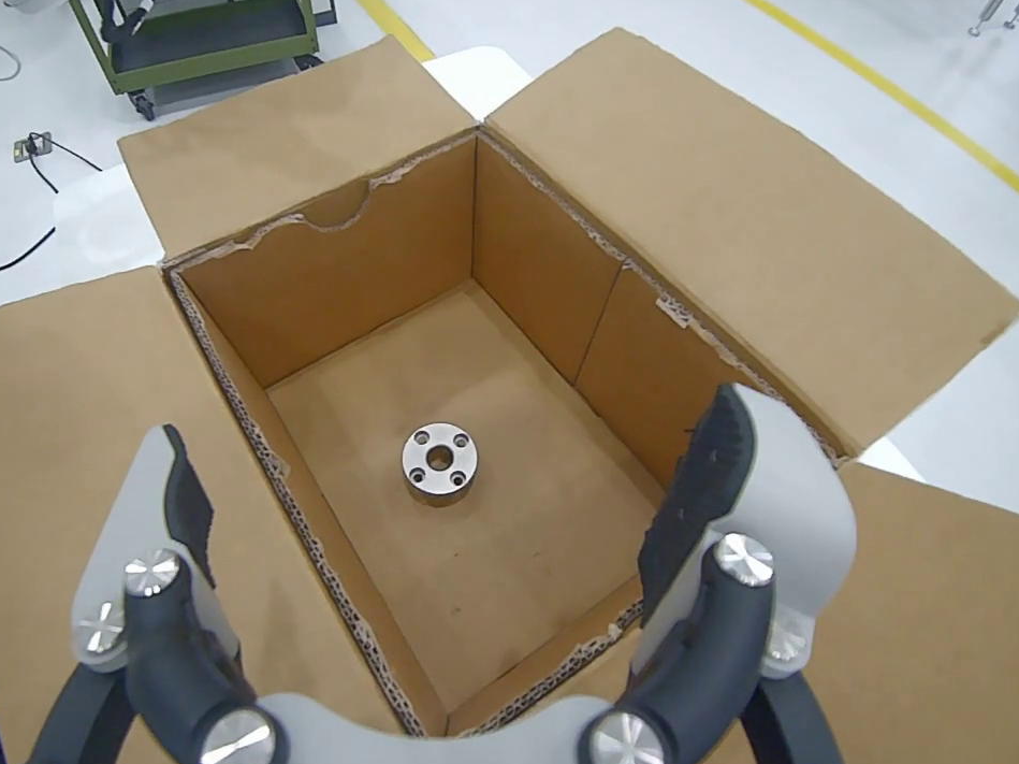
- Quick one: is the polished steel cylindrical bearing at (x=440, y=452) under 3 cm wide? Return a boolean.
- False
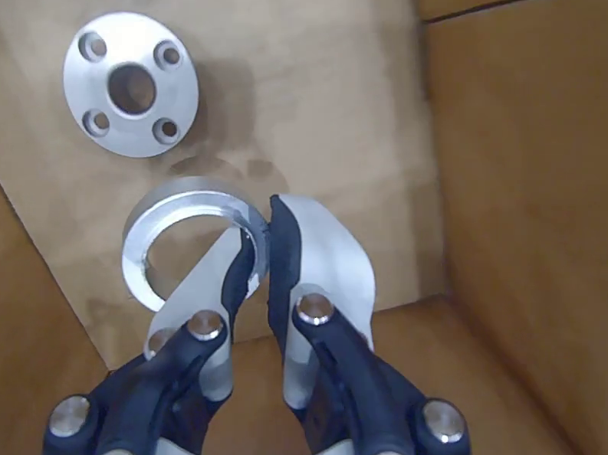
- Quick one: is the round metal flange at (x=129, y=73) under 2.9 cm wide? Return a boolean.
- False
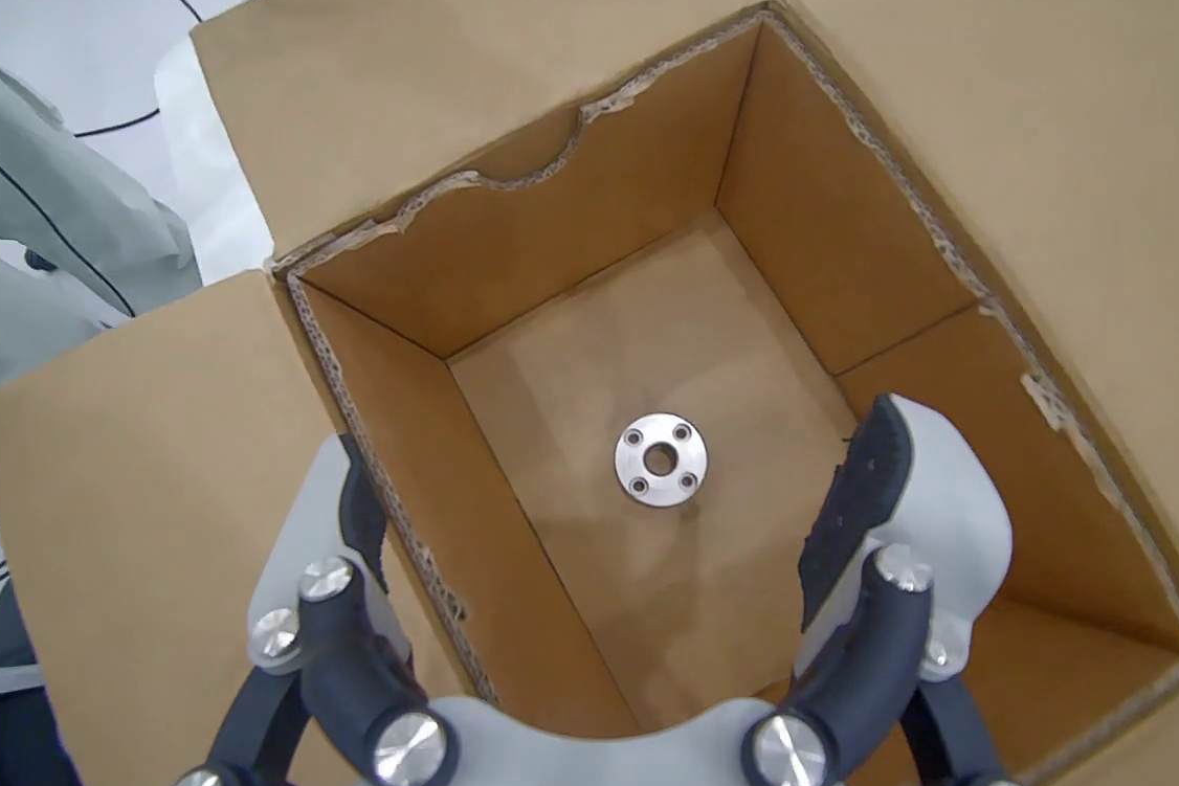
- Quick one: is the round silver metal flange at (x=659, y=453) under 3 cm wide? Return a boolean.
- False
